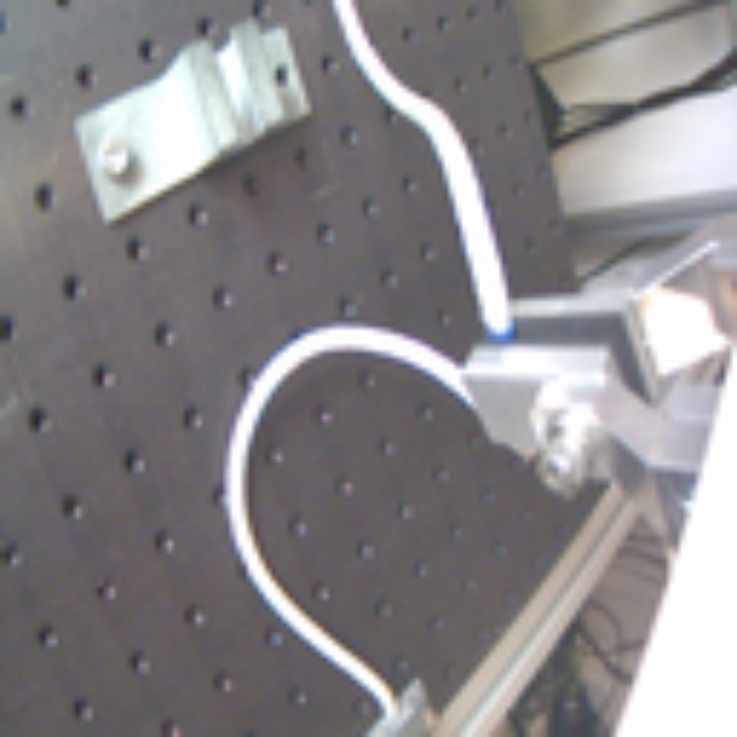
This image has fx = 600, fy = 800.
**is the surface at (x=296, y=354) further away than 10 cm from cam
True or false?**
true

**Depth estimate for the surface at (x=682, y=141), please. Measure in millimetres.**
901 mm

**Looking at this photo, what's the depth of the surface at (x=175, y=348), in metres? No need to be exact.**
0.21 m

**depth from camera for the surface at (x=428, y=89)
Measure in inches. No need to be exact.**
11 in

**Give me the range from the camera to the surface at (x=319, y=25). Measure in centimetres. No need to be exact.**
24 cm

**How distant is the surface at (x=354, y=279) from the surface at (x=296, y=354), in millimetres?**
45 mm

